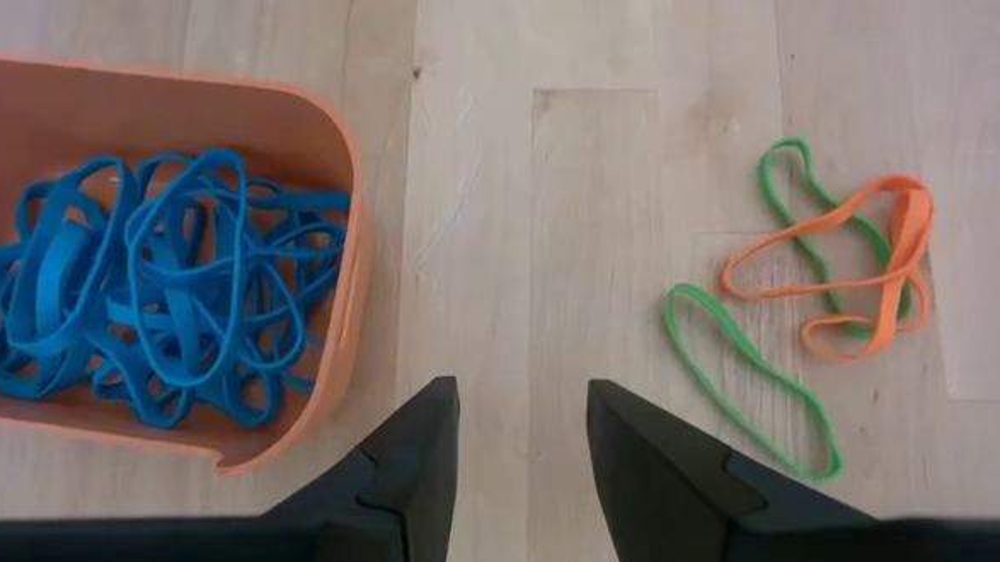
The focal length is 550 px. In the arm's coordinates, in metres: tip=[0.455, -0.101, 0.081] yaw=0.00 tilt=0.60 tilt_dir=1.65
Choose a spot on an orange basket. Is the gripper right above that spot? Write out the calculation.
Orange basket: at (29, 116)
Where the gripper would land: (514, 420)
Error right in the picture ≈ -0.157 m
Error up in the picture ≈ 0.094 m
Picture right, in the arm's axes = (cos(yaw), sin(yaw)) = (cos(0.00), sin(0.00)) = (1.000, 0.000)
Picture up, in the arm's axes = (-sin(yaw), cos(yaw)) = (0.000, 1.000)
Move = error right × picture right + error up × picture up = -0.157 × (1.000, 0.000) + 0.094 × (0.000, 1.000) = (-0.157, 0.094) m
Goal = tip + move = (0.455, -0.101) + (-0.157, 0.094) = (0.298, -0.007) m
Distance to move = √((-0.157)² + 0.094²) = 0.183 m
Lined up (within 0.02 m)? 0.183 ≥ 0.02, so no
